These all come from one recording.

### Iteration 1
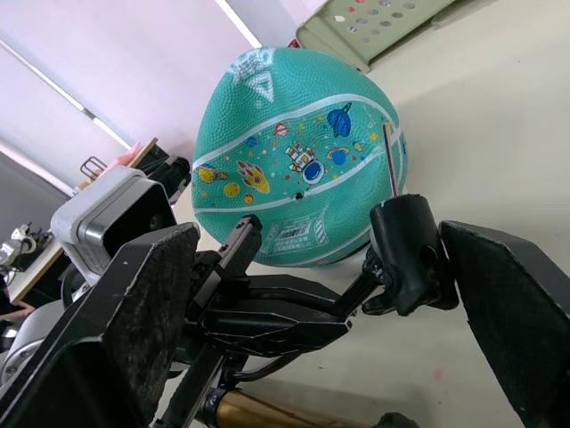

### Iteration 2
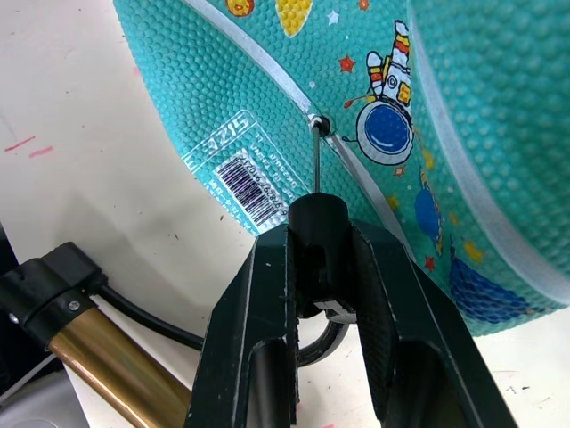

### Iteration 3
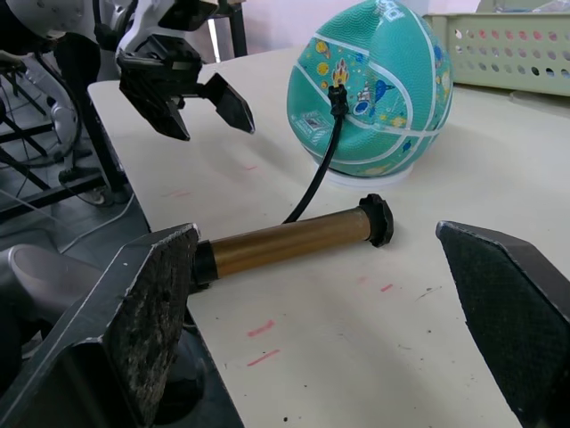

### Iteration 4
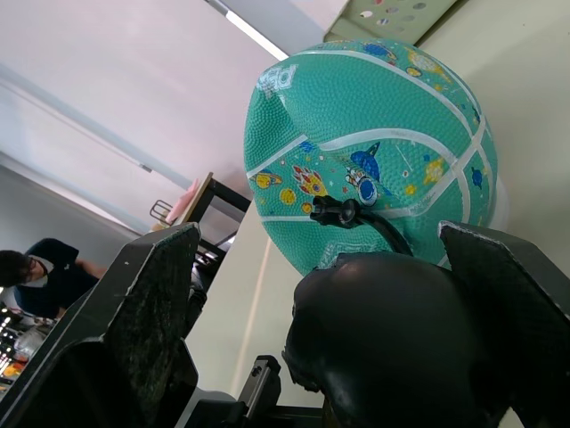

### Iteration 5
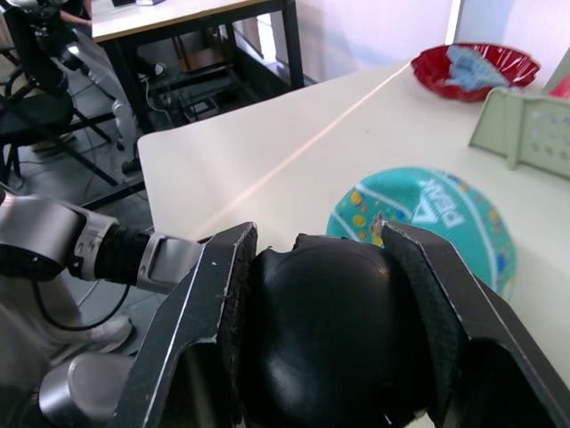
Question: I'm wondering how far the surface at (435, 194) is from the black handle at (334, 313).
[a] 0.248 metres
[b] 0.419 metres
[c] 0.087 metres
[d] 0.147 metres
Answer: [a] 0.248 metres

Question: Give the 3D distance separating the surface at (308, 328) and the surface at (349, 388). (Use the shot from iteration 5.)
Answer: 0.013 metres

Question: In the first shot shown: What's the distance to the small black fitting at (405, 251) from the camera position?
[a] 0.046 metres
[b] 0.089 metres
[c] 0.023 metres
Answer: [b] 0.089 metres

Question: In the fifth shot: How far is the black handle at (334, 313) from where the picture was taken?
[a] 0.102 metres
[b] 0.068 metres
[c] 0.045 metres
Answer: [b] 0.068 metres

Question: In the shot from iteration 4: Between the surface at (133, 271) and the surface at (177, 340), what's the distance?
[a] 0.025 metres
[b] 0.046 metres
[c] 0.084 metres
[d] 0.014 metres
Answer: [a] 0.025 metres

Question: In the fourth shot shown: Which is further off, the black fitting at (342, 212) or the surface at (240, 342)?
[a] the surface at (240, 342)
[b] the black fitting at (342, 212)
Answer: [a] the surface at (240, 342)

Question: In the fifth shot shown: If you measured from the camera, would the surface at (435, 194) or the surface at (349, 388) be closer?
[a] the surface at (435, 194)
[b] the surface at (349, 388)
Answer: [b] the surface at (349, 388)

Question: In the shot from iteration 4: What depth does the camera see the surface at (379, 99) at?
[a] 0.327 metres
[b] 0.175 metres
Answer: [b] 0.175 metres

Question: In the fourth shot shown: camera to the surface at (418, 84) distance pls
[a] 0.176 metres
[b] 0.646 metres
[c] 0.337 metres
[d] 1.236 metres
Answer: [a] 0.176 metres

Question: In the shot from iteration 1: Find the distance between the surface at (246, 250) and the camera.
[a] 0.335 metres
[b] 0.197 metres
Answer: [b] 0.197 metres

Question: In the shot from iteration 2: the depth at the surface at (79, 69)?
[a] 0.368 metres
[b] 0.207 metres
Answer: [b] 0.207 metres

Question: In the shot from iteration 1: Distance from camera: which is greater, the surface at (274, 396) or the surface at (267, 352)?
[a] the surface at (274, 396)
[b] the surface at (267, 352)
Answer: [a] the surface at (274, 396)

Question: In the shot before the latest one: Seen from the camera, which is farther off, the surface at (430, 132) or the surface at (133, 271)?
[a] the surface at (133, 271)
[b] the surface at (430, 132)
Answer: [b] the surface at (430, 132)

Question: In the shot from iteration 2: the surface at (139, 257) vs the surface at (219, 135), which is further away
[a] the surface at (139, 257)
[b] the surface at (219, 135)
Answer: [a] the surface at (139, 257)

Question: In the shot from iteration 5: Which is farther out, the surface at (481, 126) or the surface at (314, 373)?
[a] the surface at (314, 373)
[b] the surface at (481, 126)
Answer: [b] the surface at (481, 126)

